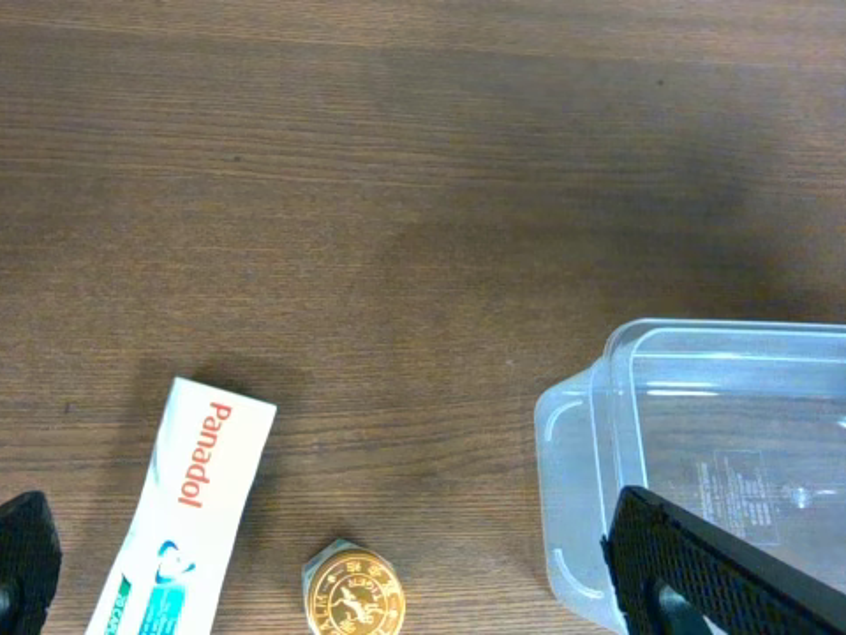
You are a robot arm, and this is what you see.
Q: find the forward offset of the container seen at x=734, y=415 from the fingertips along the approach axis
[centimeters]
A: 19.5
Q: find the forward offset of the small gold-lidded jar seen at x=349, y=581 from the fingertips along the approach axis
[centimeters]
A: 8.9
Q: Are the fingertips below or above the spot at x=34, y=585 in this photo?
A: above
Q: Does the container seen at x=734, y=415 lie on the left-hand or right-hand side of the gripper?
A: right
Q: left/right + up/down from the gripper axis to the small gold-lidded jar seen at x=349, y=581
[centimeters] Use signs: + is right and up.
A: (0.5, -12.3)
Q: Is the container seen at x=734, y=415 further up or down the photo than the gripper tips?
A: up
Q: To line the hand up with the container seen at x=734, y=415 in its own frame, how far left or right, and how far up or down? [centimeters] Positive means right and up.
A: (22.5, -11.9)
